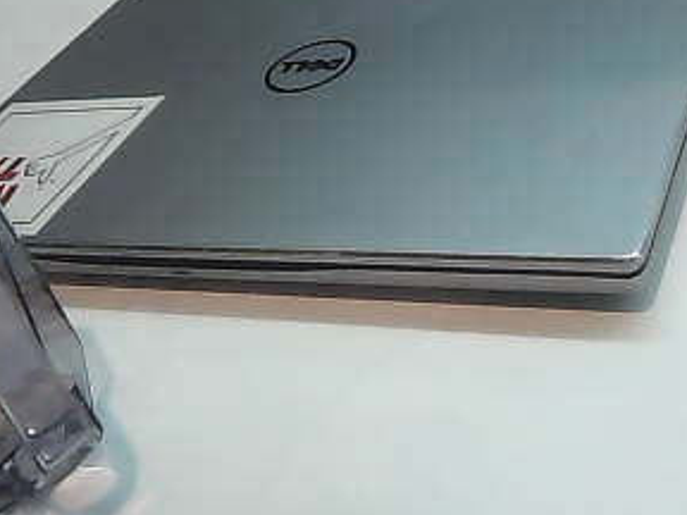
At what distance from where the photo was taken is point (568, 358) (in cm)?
29.6

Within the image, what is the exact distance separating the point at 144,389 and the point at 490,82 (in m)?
0.158

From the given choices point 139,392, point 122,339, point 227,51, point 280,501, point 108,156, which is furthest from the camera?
point 227,51

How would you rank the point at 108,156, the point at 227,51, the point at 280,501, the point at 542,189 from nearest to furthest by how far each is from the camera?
the point at 280,501, the point at 542,189, the point at 108,156, the point at 227,51

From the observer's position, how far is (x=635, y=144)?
326mm

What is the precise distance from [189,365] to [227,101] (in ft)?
0.433

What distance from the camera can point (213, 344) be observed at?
1.156ft

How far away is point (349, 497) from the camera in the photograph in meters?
0.285

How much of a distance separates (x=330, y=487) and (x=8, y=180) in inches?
8.85

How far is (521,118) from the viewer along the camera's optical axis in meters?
0.358

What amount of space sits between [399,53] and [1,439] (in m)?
0.207

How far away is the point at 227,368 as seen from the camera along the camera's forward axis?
1.119 ft

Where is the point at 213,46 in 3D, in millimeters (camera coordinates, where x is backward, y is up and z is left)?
(-485, 95, 58)

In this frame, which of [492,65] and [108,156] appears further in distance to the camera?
[108,156]

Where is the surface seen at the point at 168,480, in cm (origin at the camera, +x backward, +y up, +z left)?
(-31.2, -6.2, 4.8)

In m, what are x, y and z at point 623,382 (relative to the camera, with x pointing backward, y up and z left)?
(-0.283, -0.033, -0.073)

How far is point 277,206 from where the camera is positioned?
365mm

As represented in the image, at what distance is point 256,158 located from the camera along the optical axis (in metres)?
0.396

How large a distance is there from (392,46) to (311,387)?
16.5 centimetres

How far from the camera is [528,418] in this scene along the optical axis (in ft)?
0.936

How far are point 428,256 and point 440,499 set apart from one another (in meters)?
0.076

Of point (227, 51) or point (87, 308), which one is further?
point (227, 51)
